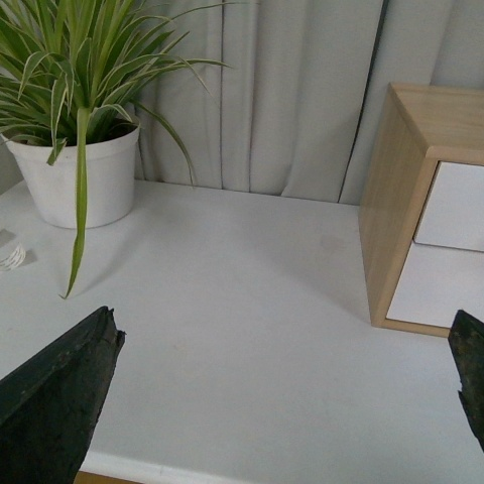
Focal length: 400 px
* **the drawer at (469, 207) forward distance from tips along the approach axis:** 24.2 centimeters.
